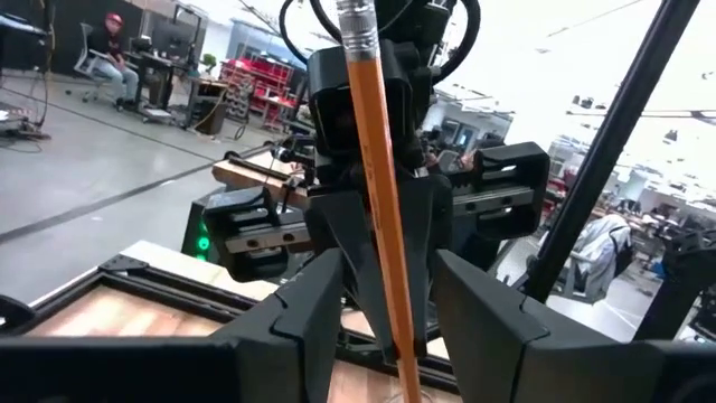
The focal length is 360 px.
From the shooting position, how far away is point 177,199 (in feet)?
10.992

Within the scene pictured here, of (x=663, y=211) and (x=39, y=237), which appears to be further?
(x=663, y=211)

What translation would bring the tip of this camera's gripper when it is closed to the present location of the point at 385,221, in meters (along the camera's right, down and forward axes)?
(-0.003, -0.015, -0.013)

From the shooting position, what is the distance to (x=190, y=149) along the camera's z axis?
505.1 centimetres

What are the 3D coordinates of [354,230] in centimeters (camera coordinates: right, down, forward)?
(-0.3, 1.2, 17.0)

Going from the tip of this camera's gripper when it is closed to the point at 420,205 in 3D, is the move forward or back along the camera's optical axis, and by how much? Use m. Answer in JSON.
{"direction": "forward", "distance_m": 0.062}

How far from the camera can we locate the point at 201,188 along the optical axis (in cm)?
384.4

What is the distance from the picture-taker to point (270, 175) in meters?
1.813

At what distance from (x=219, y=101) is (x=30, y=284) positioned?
165.01 inches

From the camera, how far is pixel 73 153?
11.580 feet

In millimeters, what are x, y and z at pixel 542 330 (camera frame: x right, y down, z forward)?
(31, 21, 61)

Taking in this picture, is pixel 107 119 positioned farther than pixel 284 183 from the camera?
Yes

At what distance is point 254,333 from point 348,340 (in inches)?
26.70

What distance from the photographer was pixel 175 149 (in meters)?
4.811

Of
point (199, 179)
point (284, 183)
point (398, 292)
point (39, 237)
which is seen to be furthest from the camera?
point (199, 179)

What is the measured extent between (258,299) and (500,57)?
4.784 meters

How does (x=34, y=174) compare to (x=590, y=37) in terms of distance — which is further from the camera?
(x=590, y=37)

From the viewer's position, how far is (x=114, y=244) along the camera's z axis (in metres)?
2.366

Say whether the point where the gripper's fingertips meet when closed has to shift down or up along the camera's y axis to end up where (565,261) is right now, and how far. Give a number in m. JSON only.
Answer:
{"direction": "down", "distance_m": 0.076}

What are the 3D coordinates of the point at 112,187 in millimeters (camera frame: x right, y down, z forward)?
(-2169, -151, 3143)

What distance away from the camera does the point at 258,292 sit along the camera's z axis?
2.512 ft

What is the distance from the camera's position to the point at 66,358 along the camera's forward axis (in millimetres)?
34

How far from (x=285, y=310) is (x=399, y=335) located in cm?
6.5

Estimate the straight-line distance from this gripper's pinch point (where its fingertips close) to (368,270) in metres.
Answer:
0.047

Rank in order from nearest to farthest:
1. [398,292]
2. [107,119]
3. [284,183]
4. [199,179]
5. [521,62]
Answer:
[398,292] → [284,183] → [199,179] → [521,62] → [107,119]

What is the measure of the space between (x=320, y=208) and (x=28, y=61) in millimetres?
5035

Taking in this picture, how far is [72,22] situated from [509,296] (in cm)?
631.3
